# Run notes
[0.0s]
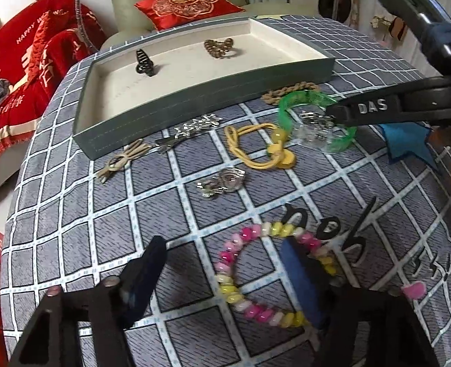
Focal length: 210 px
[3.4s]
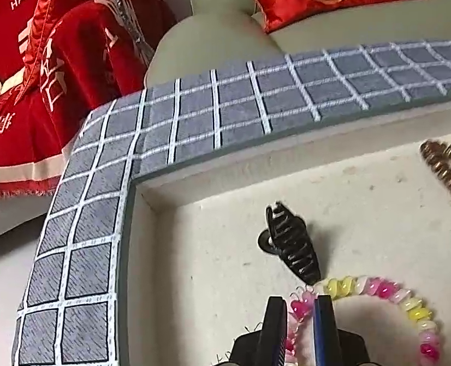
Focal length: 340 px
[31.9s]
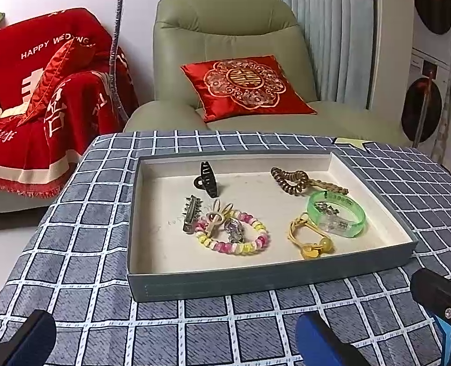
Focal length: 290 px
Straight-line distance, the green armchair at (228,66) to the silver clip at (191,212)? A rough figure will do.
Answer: around 95 cm
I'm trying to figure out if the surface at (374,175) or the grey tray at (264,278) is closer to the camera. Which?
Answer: the grey tray at (264,278)
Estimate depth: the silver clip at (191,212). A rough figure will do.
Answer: around 31 cm
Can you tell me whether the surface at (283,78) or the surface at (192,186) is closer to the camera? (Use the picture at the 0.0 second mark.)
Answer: the surface at (192,186)
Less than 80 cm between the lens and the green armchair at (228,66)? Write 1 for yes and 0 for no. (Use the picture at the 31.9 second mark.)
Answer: 0
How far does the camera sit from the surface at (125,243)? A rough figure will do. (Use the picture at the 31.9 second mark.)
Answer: around 27 cm
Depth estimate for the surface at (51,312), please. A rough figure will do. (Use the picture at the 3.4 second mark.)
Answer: around 19 cm
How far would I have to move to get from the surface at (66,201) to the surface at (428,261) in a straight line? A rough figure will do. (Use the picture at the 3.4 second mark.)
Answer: around 27 cm
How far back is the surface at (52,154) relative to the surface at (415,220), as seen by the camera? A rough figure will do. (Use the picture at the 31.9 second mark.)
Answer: around 49 cm
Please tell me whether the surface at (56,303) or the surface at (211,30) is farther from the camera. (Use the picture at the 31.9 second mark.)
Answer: the surface at (211,30)
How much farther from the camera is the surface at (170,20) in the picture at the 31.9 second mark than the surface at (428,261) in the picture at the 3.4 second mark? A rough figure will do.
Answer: 104 cm
